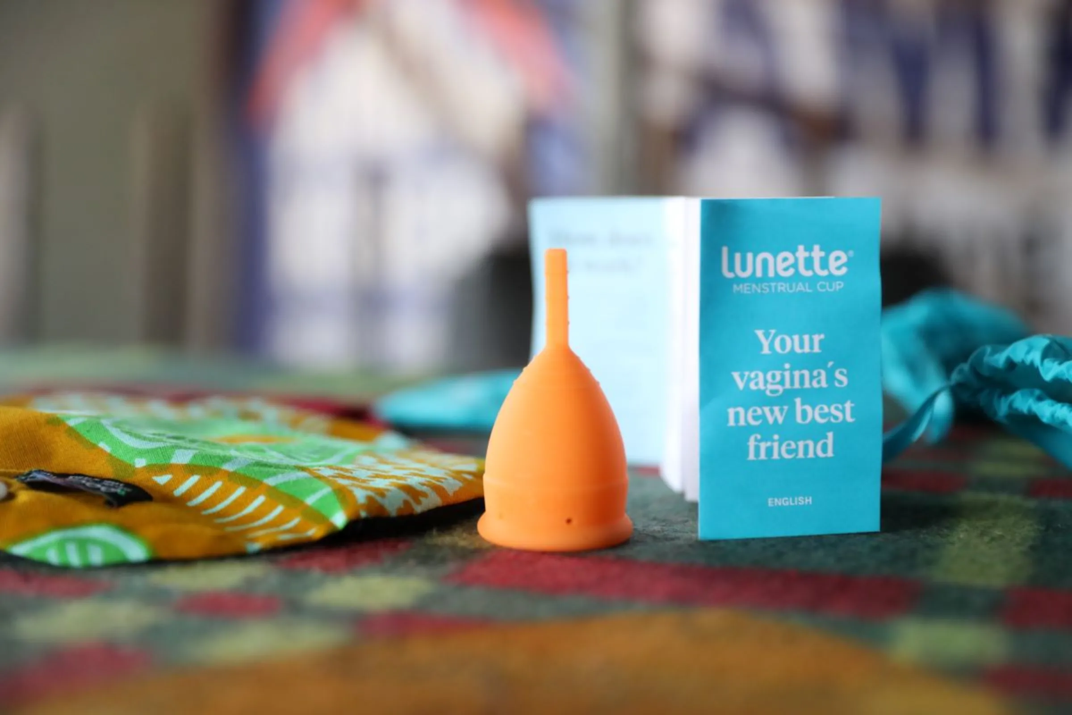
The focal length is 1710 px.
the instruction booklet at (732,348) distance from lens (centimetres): 41.0
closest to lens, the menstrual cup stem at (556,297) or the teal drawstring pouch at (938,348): menstrual cup stem
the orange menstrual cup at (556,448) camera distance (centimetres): 39.7
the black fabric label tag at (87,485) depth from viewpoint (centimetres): 39.5
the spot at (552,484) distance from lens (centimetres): 39.7
